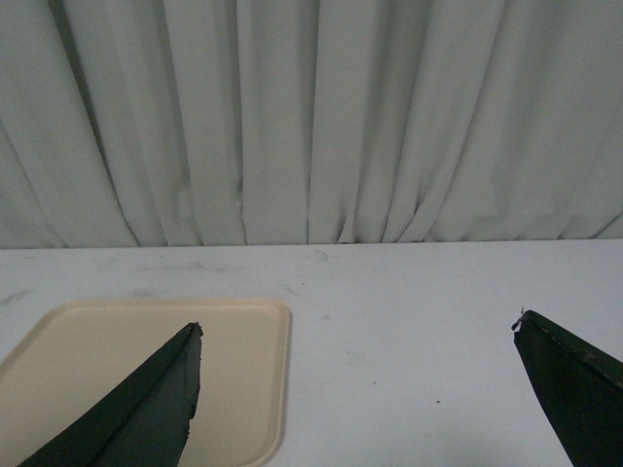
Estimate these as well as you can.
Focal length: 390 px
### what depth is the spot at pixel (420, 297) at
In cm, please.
Roughly 52.5 cm from the viewpoint.

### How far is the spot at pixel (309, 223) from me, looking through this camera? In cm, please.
61.1 cm from the camera.

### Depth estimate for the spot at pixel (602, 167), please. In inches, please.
Close to 21.9 in.

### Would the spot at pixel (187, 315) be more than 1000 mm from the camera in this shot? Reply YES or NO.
NO

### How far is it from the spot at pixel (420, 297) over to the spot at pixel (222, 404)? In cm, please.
I'd say 28.8 cm.

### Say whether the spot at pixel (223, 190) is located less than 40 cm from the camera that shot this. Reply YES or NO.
NO

